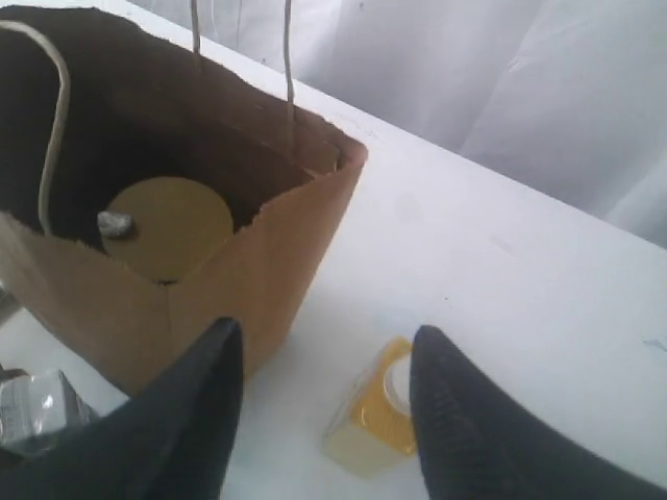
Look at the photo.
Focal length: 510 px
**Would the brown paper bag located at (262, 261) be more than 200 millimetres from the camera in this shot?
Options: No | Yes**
Yes

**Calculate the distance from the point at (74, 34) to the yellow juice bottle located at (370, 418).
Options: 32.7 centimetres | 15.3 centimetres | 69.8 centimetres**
32.7 centimetres

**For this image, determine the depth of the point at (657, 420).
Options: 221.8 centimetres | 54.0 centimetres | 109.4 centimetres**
54.0 centimetres

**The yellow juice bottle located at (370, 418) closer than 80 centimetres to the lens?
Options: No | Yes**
Yes

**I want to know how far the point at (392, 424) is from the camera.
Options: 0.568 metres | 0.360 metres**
0.360 metres

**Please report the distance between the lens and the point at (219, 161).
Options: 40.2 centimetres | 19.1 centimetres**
40.2 centimetres

